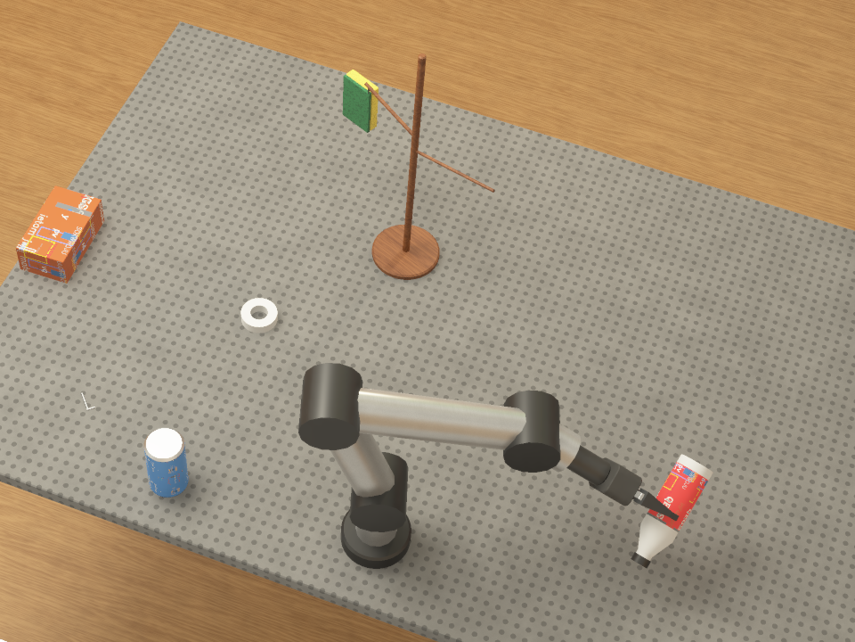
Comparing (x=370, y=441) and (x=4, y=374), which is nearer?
(x=370, y=441)

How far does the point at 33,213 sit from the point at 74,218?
1361 mm

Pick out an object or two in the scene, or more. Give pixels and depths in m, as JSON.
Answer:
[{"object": "box", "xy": [61, 234], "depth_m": 2.968}, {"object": "can", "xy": [166, 462], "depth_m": 2.635}]

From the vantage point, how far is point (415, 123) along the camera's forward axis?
277.8cm

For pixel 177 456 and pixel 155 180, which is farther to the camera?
pixel 155 180

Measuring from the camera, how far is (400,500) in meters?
2.547

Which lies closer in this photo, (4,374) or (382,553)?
(382,553)

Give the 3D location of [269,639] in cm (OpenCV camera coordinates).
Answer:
(-35.2, 70.8, 361.2)

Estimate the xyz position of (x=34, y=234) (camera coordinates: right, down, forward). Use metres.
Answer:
(-0.718, -0.159, 2.965)

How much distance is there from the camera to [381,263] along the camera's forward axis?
3039 mm

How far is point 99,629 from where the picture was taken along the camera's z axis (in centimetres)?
360.2

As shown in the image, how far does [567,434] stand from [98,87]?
249.2 centimetres

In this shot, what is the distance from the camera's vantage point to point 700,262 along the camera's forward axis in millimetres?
3108

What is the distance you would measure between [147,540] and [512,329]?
1205 mm

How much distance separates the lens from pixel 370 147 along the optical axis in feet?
10.596

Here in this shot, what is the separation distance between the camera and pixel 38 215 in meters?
2.991

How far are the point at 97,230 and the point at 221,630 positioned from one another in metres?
1.041

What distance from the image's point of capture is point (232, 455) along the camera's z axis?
9.142ft
